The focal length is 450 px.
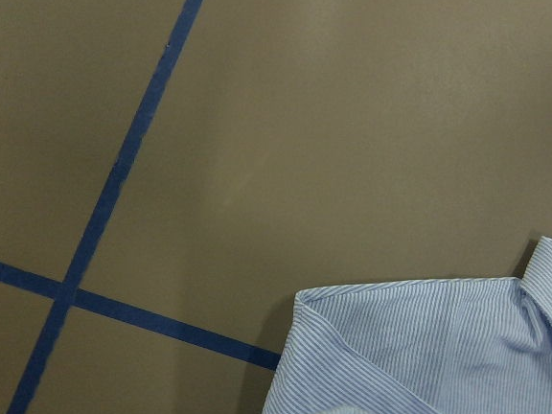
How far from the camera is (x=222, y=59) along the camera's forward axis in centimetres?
28.6

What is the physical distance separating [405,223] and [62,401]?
0.746ft

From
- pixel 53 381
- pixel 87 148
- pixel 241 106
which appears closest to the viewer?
pixel 53 381

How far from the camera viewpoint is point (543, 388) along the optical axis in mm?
290

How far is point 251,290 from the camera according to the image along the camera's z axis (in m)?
0.268

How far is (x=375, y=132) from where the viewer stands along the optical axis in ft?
0.978

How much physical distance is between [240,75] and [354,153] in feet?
0.293

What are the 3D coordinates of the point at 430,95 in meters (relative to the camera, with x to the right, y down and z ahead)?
(0.108, -0.078, 0.310)

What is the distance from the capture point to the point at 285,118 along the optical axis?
0.288 metres

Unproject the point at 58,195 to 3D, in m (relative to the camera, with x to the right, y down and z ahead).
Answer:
(-0.123, -0.006, 0.256)

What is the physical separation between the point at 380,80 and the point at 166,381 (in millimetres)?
234

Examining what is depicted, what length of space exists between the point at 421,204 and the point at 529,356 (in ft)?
0.407

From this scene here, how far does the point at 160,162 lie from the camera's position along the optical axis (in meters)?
0.269

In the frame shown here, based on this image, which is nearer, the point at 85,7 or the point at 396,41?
the point at 85,7

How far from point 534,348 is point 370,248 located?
0.130 meters

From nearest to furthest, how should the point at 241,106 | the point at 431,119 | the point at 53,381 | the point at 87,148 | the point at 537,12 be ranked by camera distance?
the point at 53,381 < the point at 87,148 < the point at 241,106 < the point at 431,119 < the point at 537,12

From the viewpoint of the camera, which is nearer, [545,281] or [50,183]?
[50,183]

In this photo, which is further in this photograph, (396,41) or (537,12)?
(537,12)

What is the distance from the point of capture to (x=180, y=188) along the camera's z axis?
0.884 feet

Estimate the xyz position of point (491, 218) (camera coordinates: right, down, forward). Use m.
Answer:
(0.148, 0.008, 0.304)

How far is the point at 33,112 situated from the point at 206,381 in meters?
0.185

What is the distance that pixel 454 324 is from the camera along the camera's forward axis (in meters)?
0.282

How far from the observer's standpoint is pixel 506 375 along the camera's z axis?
28.7cm
